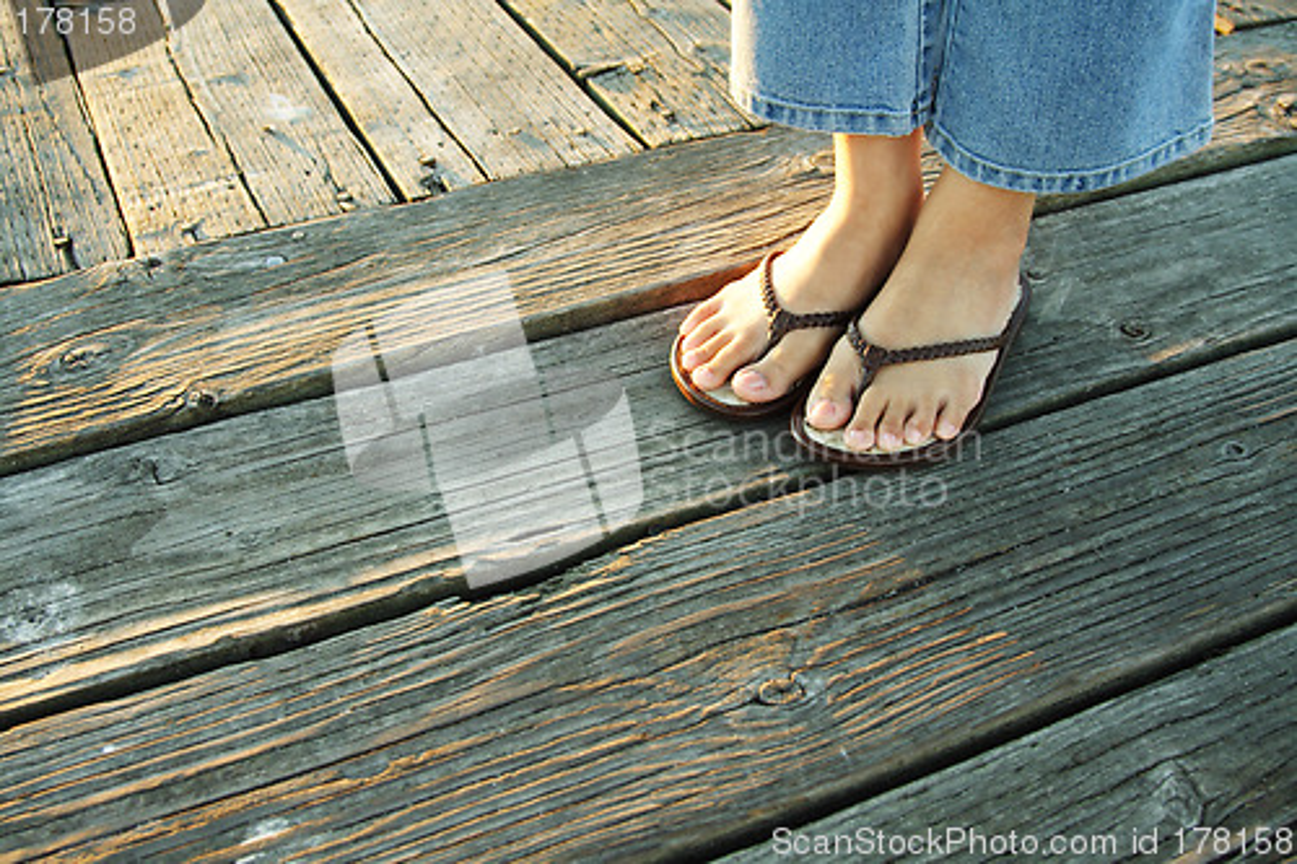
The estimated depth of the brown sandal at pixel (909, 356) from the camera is 93.4 cm.
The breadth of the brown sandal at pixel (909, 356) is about 9.5 cm.
